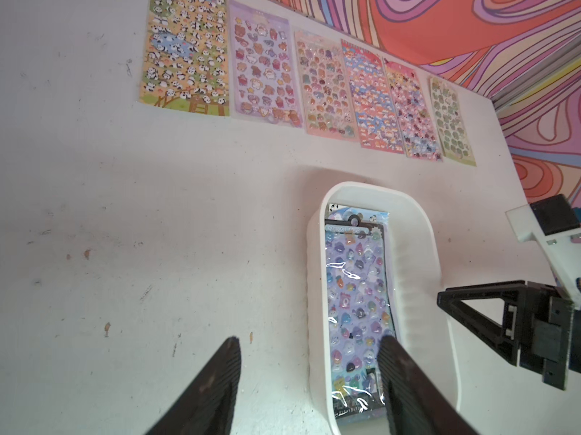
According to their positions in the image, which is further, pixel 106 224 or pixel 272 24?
pixel 272 24

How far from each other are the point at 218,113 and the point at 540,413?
0.640 meters

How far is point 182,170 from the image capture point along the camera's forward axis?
27.7 centimetres

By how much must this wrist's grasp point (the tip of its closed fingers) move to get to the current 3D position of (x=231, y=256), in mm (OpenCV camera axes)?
(-70, -10, 173)

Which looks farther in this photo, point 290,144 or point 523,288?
point 290,144

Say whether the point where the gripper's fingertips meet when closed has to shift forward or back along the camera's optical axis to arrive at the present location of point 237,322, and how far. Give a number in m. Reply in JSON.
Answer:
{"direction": "forward", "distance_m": 0.157}

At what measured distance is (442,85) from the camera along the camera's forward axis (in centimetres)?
54.3

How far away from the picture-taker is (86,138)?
25.4 cm

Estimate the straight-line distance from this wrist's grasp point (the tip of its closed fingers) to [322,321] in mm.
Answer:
146

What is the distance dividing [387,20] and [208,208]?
0.506m

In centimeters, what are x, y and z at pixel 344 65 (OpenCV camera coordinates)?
(9.9, -25.9, 43.1)

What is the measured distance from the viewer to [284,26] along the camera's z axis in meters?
0.402

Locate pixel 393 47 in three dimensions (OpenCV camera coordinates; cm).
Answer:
(23.2, -35.8, 52.6)

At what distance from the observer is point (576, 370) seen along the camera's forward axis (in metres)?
0.188

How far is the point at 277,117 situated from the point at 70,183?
234 millimetres

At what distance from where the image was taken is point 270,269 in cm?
27.9

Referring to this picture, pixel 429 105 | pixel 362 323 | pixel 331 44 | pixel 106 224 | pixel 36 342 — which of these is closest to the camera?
pixel 36 342

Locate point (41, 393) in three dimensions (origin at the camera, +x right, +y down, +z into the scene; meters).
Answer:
(-0.182, 0.121, 0.195)

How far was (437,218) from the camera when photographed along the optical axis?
40.5cm

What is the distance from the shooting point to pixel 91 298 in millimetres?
220

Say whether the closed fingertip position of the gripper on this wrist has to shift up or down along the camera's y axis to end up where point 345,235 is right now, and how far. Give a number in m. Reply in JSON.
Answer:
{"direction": "up", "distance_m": 0.027}

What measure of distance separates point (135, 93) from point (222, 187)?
136 mm

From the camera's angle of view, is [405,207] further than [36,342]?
Yes

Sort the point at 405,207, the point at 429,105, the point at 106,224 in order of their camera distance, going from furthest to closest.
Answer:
the point at 429,105 → the point at 405,207 → the point at 106,224

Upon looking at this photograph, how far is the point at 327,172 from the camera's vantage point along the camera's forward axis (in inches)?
13.68

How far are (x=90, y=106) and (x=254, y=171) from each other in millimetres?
174

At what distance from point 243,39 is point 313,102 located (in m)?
0.133
